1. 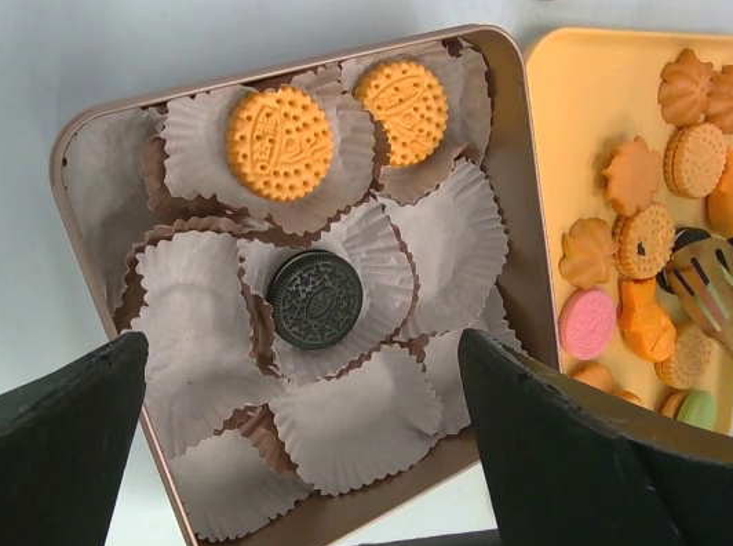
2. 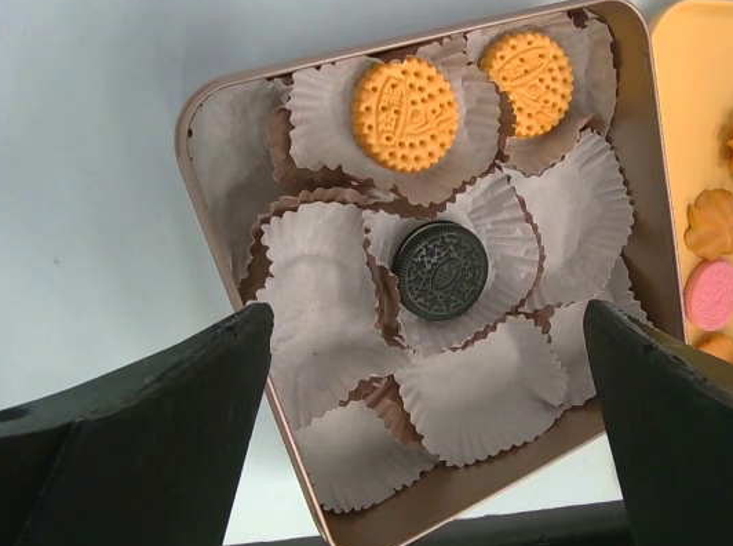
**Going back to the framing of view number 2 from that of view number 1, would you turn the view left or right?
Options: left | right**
left

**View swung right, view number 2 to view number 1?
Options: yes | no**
yes

